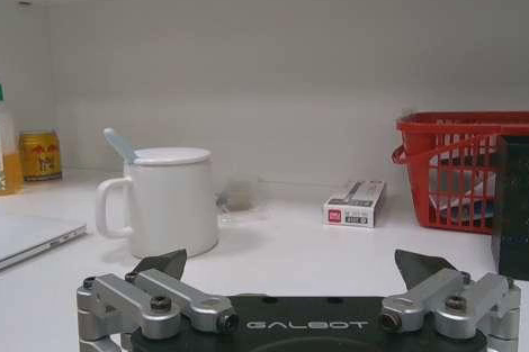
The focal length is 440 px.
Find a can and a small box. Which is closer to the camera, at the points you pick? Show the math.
Can: at (41, 156), depth ≈ 75.4 cm
Small box: at (355, 202), depth ≈ 50.9 cm
Compare the depths: 50.9 < 75.4
Closer to the camera: small box
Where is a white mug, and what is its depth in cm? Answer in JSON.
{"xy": [166, 198], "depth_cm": 40.2}
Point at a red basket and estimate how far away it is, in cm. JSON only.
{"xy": [456, 126], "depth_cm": 43.2}
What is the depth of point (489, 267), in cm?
38.0
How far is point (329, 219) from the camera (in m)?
0.51
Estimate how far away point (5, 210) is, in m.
0.61
